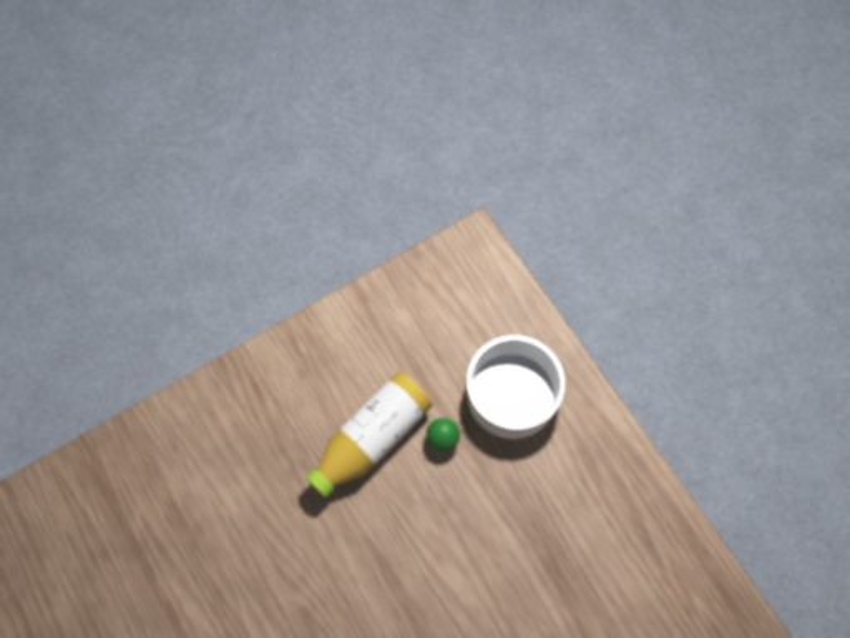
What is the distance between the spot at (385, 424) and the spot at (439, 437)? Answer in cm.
5.9
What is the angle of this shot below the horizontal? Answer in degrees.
69
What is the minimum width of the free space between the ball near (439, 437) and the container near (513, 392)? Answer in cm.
2.2
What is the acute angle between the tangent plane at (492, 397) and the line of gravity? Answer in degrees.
90
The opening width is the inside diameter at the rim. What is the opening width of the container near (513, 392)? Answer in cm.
9.6
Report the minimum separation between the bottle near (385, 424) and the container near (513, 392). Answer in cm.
4.0
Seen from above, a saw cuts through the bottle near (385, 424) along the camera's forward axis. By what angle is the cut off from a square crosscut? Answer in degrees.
46
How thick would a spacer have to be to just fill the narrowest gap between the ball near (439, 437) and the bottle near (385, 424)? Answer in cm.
1.1
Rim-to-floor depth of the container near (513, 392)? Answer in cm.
4.7
